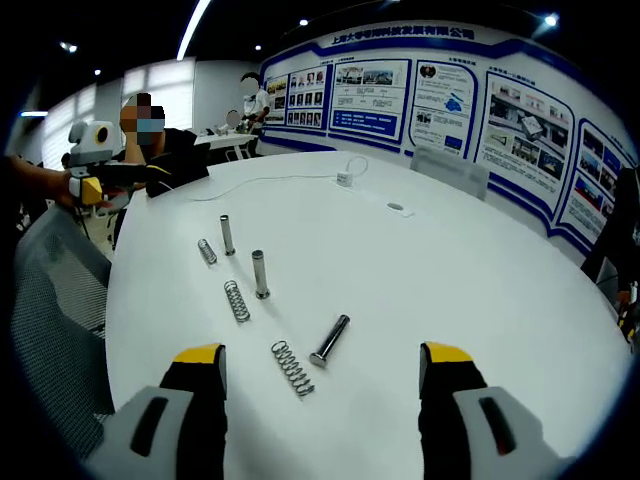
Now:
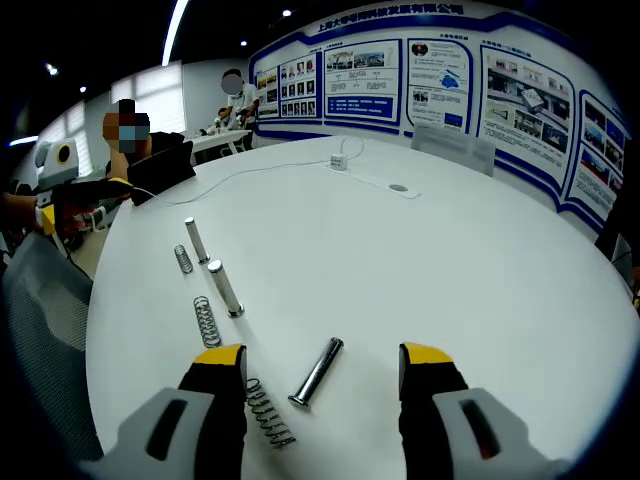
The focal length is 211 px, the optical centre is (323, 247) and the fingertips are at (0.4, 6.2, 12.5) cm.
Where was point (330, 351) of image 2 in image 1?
[341, 324]
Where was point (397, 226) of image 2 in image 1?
[394, 239]
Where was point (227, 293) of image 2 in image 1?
[260, 277]
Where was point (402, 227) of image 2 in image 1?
[398, 240]
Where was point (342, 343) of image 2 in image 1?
[349, 319]
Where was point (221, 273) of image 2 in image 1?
[261, 260]
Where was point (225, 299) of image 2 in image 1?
[258, 282]
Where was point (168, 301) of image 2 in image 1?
[191, 286]
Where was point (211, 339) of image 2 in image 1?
[241, 314]
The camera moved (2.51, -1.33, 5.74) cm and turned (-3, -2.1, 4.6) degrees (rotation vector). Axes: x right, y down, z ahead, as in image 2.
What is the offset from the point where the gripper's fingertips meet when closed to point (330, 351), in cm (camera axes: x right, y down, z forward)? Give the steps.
Same point in image 1: (341, 324)
Lens distortion: too large to triangulate
Estimated depth ≈ 13.7 cm
Right of the camera ≈ 0.5 cm
Down from the camera ≈ 7.4 cm
Offset = (right, down, depth) - fingertips = (0.5, 7.4, 13.7) - (0.4, 6.2, 12.5) = (0.1, 1.2, 1.2) cm
Between the fingers? maybe
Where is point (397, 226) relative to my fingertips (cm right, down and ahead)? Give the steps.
Same point in image 1: (394, 239)
Lens distortion: small
Corrected for the turn = (394, 239) rotated by (3, 2.1, -4.6) degrees = (402, 222)
Parallax in x = 402 - 397 = 5 px, too small to triangulate
Estimated depth ≈ 29.3 cm
Right of the camera ≈ 10.7 cm
Down from the camera ≈ -3.0 cm
Offset = (right, down, depth) - fingertips = (10.7, -3.0, 29.3) - (0.4, 6.2, 12.5) = (10.3, -9.2, 16.8) cm
Between the fingers? no
